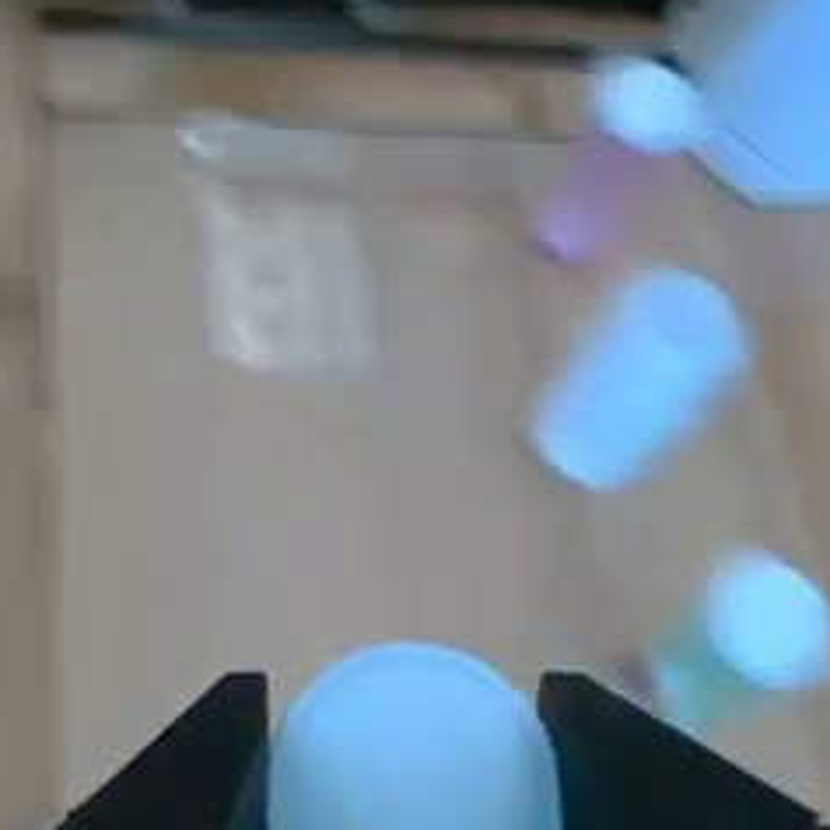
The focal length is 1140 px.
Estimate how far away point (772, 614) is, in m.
0.244
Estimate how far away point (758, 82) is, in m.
0.530
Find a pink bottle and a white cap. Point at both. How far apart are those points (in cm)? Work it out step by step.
Pink bottle: at (649, 127), depth ~ 30.2 cm
White cap: at (765, 618), depth ~ 24.4 cm
Offset across the image ~ 12.6 cm
Depth offset = 30.2 - 24.4 = 5.8 cm
Total distance = sqrt(offset across the image**2 + depth offset**2) = sqrt(12.6**2 + 5.8**2) = 13.9 cm
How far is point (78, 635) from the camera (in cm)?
27.9
